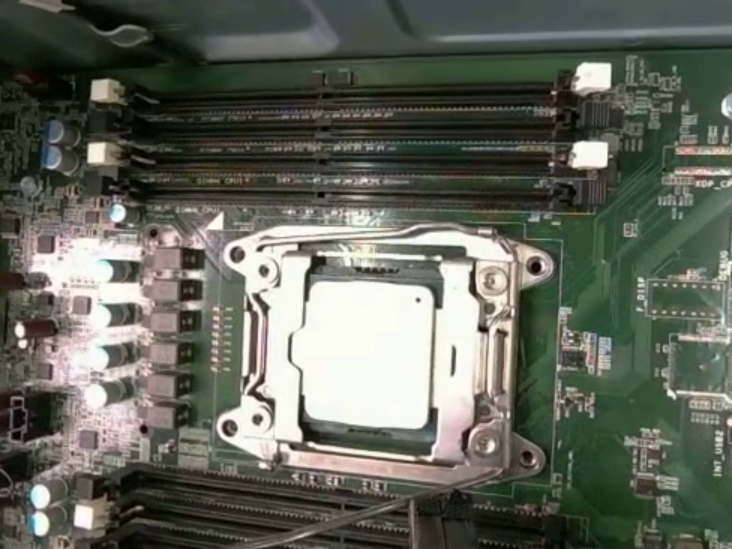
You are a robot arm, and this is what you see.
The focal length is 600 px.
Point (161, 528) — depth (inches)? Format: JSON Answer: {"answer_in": 8}
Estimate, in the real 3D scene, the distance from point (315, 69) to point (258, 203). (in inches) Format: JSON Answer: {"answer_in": 2}
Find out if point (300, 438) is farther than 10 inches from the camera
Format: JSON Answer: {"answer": false}
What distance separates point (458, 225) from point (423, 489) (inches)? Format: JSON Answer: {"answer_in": 3}
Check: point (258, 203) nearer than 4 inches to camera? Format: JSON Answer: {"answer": false}
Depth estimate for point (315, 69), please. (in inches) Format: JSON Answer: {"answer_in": 7}
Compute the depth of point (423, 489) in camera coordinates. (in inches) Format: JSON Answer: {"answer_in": 7}
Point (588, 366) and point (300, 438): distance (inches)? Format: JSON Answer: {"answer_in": 3}
